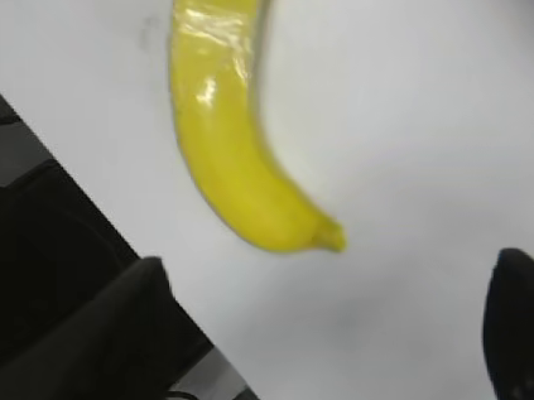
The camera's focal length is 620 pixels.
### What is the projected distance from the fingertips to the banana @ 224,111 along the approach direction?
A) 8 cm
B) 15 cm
B) 15 cm

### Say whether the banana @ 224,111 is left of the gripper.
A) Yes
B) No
A) Yes

